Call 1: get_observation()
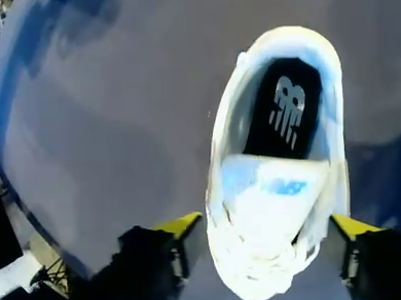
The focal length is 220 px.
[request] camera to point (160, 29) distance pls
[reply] 8.9 in
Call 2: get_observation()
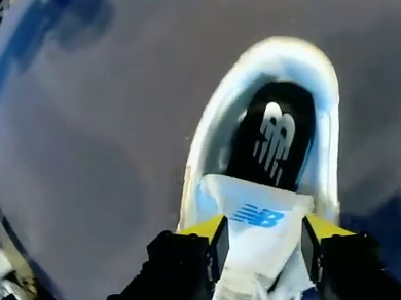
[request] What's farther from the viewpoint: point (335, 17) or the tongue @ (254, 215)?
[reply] point (335, 17)
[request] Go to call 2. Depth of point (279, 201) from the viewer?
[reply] 4.3 in
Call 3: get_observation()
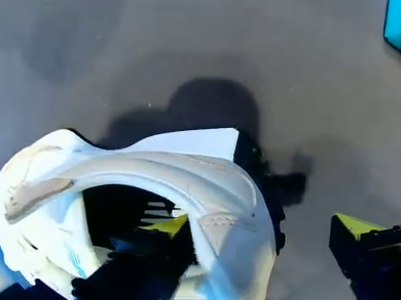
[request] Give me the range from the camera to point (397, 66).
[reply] 5.1 in
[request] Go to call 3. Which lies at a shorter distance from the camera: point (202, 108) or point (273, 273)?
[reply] point (202, 108)
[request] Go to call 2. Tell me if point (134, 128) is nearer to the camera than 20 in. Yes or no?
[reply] yes
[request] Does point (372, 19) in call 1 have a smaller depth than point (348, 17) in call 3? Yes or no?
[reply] no
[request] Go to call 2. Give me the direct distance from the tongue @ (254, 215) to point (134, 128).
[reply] 6.3 in
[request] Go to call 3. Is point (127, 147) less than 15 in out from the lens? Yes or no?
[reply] yes
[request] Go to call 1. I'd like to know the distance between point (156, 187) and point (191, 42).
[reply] 6.9 in
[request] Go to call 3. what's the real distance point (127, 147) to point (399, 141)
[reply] 10.0 in
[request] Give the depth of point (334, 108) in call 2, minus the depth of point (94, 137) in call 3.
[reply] -3.1 in
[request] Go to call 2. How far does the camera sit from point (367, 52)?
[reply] 6.6 in
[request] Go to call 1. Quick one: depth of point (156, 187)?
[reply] 10.5 in
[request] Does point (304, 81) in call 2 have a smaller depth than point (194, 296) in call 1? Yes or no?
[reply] yes
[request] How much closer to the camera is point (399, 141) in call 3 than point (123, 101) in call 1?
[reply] 4.3 in
